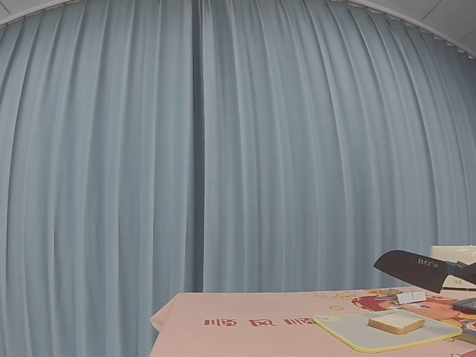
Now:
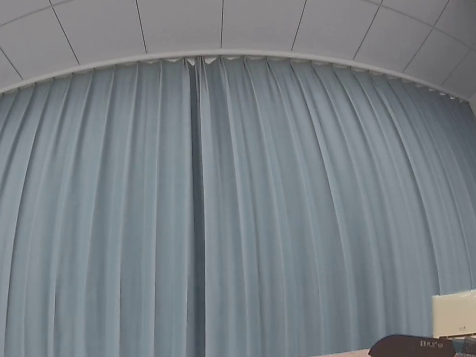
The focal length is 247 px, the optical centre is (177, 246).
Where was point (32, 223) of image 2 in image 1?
[27, 161]
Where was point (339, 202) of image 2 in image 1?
[344, 143]
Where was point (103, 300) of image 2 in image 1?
[102, 235]
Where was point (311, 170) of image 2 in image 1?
[318, 107]
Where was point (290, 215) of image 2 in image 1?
[293, 152]
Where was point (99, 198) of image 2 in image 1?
[95, 132]
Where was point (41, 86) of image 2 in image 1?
[30, 19]
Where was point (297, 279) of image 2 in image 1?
[297, 217]
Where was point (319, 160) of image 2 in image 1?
[327, 98]
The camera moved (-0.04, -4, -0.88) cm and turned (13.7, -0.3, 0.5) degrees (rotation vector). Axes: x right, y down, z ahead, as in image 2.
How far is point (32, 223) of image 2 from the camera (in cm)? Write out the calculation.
In image 1: (27, 161)
Lens distortion: too large to triangulate
Depth ≈ 147.7 cm
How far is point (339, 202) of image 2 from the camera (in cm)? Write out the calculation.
In image 1: (344, 143)
Lens distortion: too large to triangulate
Depth ≈ 133.3 cm
